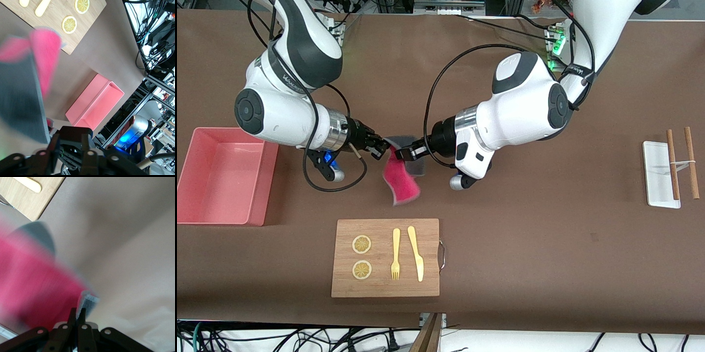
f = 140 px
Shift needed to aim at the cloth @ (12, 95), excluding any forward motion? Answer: Left: 105 millimeters; up: 45 millimeters
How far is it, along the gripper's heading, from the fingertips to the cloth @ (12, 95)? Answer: 83 millimeters
